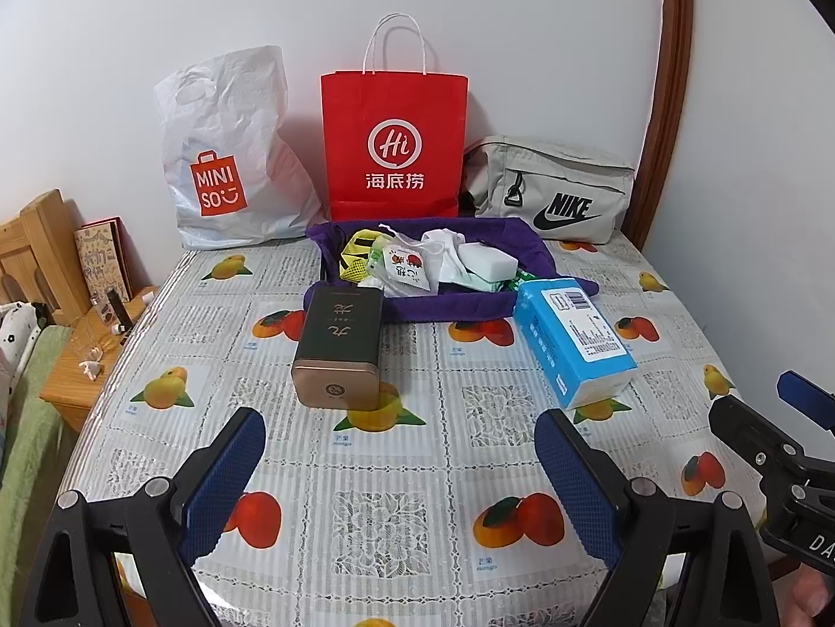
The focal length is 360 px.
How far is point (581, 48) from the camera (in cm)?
51.0
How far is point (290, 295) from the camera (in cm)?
47.8
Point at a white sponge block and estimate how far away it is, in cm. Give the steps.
Location: (481, 259)
Endpoints: (457, 247), (514, 276)
Apparent size = √((514 − 457)² + (276 − 247)²) = 64 px
Real size ≈ 9.2 cm
Depth = focal length × real size / apparent size = 360 × 9.2 / 64 = 51.7 cm
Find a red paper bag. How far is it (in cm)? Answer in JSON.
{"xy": [394, 127], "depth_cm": 51.0}
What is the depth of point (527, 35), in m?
0.50
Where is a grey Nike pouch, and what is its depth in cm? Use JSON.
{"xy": [569, 191], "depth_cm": 57.0}
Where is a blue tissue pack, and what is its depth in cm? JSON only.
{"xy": [585, 359], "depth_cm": 33.0}
